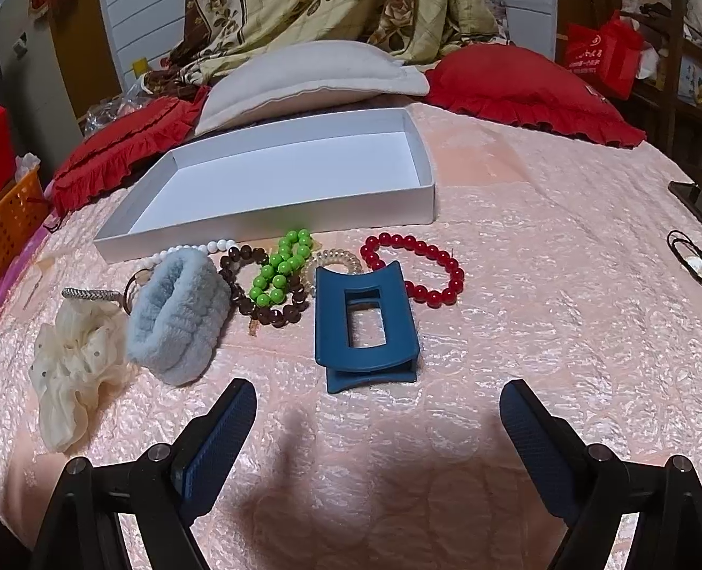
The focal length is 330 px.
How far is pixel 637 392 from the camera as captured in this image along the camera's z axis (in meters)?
0.125

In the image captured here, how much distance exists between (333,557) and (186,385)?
0.128 m

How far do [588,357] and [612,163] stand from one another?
0.324 meters

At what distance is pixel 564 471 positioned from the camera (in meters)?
0.058

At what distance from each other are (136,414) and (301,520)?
123 mm

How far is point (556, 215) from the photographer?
0.775ft

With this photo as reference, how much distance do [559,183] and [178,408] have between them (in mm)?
373

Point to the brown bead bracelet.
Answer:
(263, 314)

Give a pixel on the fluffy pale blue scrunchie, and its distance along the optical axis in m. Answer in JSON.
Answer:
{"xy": [177, 318], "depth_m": 0.164}

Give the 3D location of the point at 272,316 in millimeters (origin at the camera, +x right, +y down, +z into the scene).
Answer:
(-48, 19, 196)

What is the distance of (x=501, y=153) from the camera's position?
312mm

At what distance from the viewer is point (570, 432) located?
0.225ft

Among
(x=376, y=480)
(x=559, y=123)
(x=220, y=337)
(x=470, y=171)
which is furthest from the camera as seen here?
(x=559, y=123)

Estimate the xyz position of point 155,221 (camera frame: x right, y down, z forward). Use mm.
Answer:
(-221, -73, 321)

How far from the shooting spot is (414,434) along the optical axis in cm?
14.1

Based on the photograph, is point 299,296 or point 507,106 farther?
point 507,106

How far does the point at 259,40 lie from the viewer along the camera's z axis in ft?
2.605

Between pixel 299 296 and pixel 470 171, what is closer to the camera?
pixel 299 296

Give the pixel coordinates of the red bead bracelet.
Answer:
[424,270]

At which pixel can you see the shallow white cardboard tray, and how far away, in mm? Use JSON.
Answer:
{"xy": [274, 230], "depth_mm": 250}

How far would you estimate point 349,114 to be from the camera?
36.9 cm
